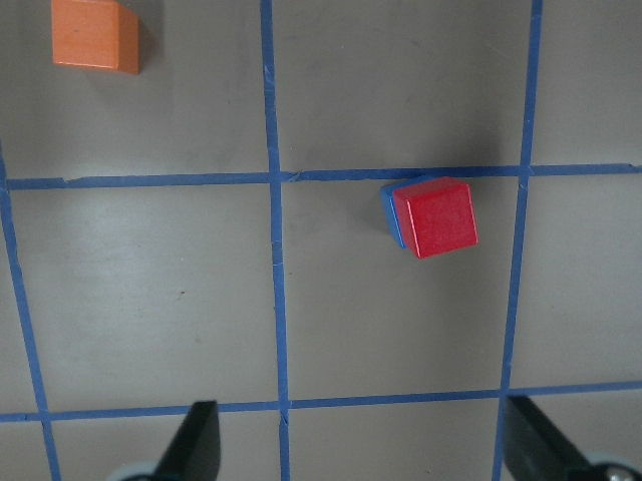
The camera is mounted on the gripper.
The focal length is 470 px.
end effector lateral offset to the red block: right by 7.2 cm
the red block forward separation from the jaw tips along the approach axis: 19.9 cm
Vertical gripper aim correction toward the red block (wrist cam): up
